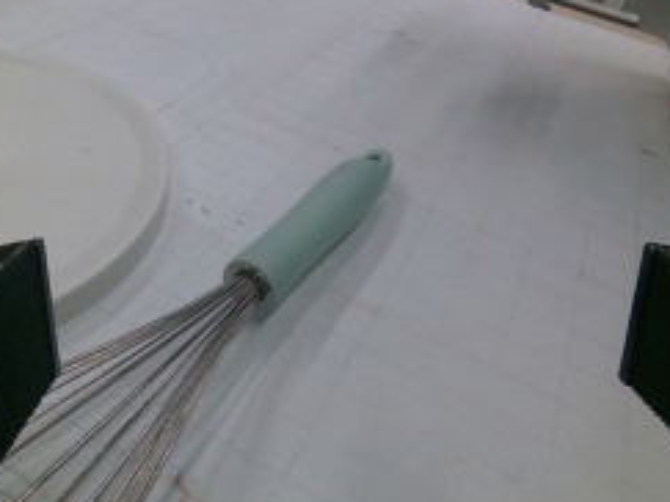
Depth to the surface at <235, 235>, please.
25.2cm

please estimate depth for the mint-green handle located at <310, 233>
22.8cm

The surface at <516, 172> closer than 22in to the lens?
Yes

